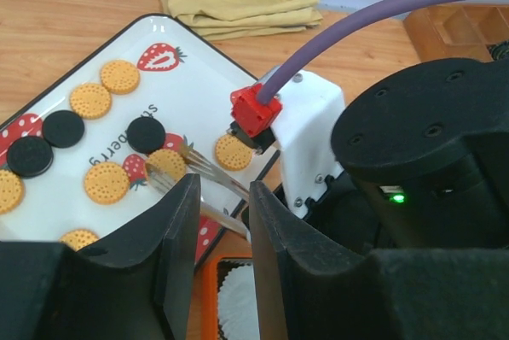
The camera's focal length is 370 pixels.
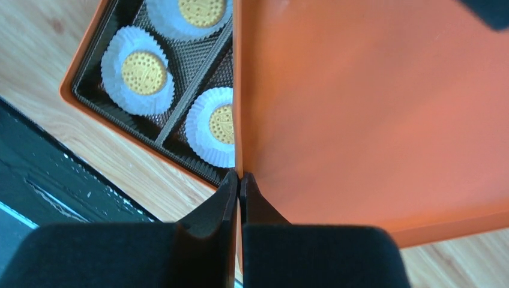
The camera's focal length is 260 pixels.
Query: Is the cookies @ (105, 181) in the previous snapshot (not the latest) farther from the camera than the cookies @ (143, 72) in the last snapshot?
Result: yes
